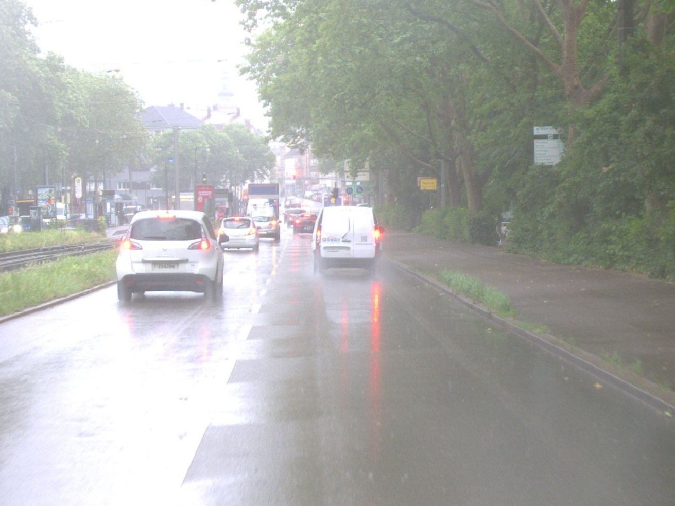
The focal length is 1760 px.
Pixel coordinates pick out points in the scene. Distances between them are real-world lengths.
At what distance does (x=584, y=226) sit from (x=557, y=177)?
1.53 m

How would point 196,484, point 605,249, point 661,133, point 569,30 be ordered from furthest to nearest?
point 569,30
point 605,249
point 661,133
point 196,484

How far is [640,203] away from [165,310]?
13.3 m

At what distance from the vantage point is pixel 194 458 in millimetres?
11275

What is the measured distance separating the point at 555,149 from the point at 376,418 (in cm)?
3978

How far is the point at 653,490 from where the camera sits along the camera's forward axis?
10.0m

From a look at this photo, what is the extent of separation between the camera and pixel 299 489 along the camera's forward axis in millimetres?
10010

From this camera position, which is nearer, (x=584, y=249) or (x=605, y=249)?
(x=605, y=249)

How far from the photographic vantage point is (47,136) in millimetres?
28114

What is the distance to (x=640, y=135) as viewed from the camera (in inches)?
1551

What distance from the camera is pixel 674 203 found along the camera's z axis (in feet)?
125

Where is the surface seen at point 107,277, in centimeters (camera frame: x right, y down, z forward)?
(-476, 50, 3658)

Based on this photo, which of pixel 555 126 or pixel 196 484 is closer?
pixel 196 484

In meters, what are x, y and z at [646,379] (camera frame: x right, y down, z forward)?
(2.77, 1.12, 15.78)

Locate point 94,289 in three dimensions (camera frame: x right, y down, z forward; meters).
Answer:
(-4.66, 0.69, 34.01)

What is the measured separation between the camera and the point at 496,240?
244 feet

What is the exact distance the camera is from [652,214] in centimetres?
3906

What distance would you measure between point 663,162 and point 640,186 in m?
3.22

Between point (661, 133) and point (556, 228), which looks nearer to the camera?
point (661, 133)

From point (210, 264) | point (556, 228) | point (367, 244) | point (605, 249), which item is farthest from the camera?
point (556, 228)

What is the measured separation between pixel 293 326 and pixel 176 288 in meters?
7.66

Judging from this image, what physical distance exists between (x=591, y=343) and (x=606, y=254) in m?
21.6

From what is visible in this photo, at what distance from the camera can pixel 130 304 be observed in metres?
28.9
